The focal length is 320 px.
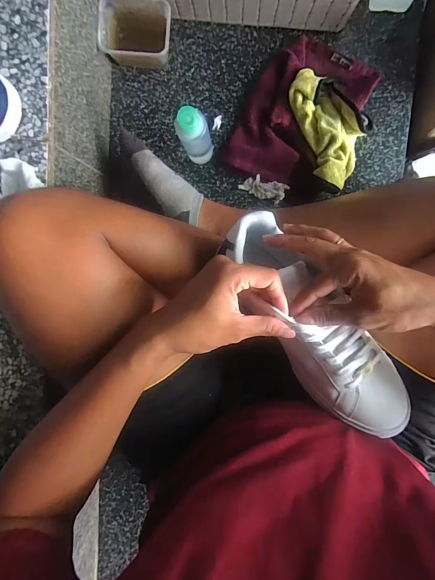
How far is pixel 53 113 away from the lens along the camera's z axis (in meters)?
0.399

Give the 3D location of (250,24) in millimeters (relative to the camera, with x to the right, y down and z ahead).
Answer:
(54, -428, 524)

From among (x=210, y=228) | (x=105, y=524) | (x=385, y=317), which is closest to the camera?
(x=385, y=317)

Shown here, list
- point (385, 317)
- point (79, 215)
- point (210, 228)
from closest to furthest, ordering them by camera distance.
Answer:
point (385, 317) → point (79, 215) → point (210, 228)

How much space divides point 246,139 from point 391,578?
0.546 metres

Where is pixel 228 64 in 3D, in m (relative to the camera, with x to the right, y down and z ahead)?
(0.018, -0.373, 0.540)

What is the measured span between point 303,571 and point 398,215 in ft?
1.273

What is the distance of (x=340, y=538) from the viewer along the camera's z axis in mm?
232

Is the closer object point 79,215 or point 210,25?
point 79,215

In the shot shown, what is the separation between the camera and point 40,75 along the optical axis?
0.385m

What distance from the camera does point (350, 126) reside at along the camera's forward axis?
1.608 ft

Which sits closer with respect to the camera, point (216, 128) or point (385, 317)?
point (385, 317)

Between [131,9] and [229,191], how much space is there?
30.4cm

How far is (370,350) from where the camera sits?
35.2 centimetres

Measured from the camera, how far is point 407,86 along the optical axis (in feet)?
1.736

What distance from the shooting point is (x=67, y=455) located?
30.5 centimetres

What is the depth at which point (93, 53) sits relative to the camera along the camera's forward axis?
485 mm

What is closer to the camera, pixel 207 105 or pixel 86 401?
pixel 86 401

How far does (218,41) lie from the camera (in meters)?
0.537

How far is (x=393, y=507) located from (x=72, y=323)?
1.078ft

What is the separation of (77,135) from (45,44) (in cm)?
10.2

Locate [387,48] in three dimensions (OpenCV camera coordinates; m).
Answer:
(0.276, -0.393, 0.523)

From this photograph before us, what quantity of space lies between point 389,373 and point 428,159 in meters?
0.463
